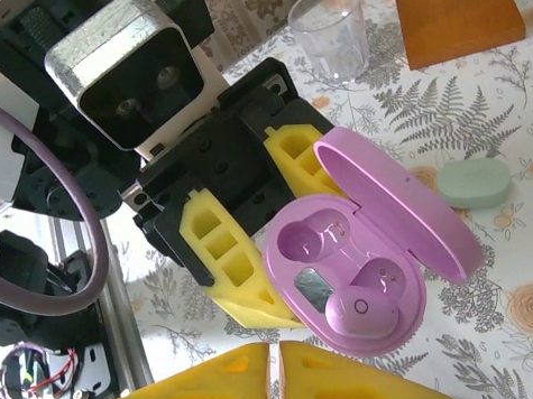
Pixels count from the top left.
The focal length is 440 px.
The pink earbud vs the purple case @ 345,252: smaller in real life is the pink earbud.
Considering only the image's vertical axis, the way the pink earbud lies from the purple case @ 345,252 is down.
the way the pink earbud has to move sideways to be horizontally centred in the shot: left.
